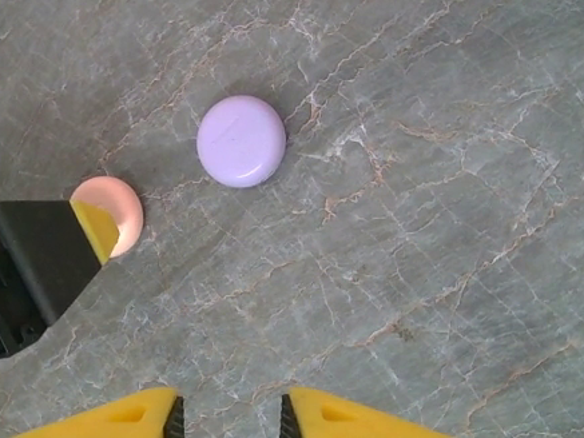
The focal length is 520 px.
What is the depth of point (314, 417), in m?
0.077
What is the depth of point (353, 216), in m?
0.271
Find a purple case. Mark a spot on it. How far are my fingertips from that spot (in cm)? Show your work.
Where the fingertips would meet: at (233, 410), depth ~ 9.3 cm
Purple case: at (241, 140), depth ~ 27.4 cm
Ahead = object depth - fingertip depth = 27.4 - 9.3 = 18.1 cm
Right of the fingertips ~ 0.5 cm
Down from the fingertips ~ -7.4 cm
Distance = sqrt(ahead**2 + right**2 + down**2) = sqrt(18.1**2 + 0.5**2 + (-7.4)**2) = 19.6 cm
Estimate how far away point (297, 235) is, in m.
0.283
